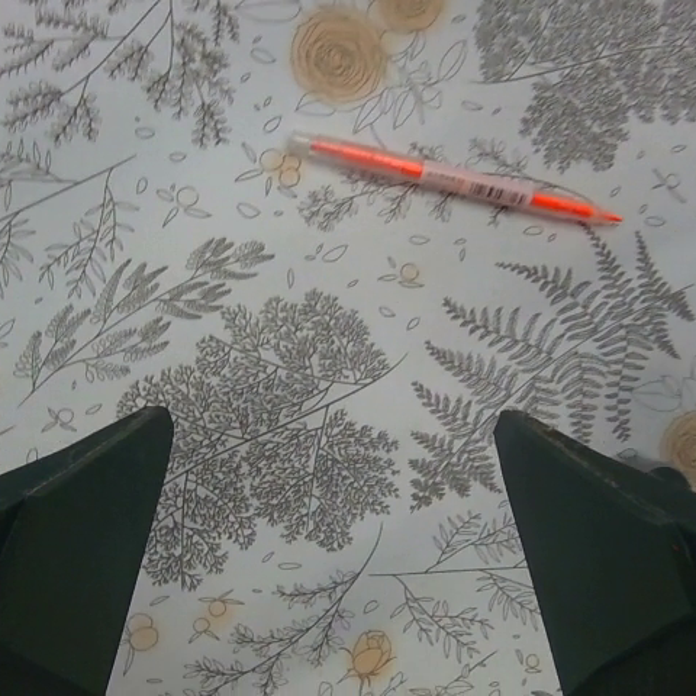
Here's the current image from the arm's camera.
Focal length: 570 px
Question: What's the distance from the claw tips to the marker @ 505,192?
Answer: about 139 millimeters

